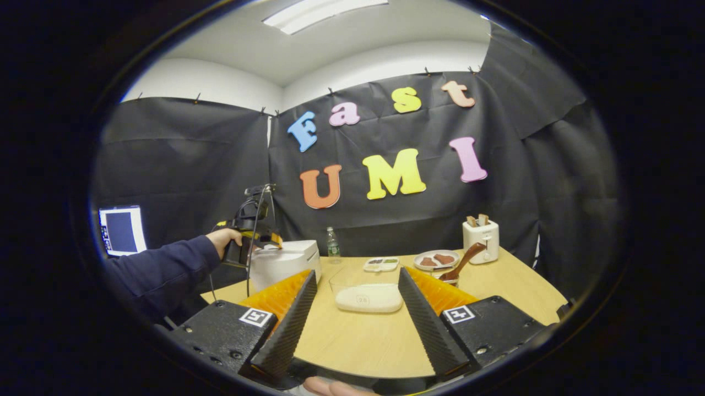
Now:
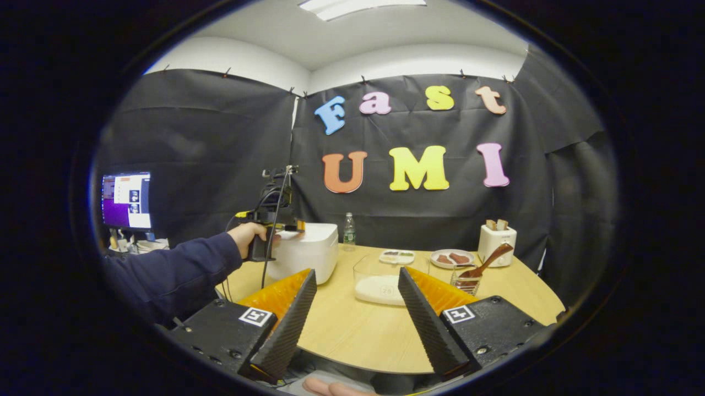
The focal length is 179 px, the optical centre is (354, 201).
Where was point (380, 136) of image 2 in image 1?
[352, 146]
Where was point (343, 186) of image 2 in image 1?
[322, 201]
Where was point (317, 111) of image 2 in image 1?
[290, 129]
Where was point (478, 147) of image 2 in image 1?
[450, 144]
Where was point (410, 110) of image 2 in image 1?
[378, 117]
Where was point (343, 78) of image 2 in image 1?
[313, 91]
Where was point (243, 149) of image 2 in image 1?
[223, 175]
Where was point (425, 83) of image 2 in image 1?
[391, 87]
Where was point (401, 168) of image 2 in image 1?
[376, 175]
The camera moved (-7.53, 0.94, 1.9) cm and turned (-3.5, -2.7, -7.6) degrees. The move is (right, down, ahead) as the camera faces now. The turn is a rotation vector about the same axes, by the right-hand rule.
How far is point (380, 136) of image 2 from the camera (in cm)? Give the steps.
Same point in image 1: (352, 146)
Lens distortion: too large to triangulate
Depth by eye: about 107.4 cm
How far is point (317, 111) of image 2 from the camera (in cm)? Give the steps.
Same point in image 1: (290, 129)
Lens distortion: too large to triangulate
Depth by eye: about 124.3 cm
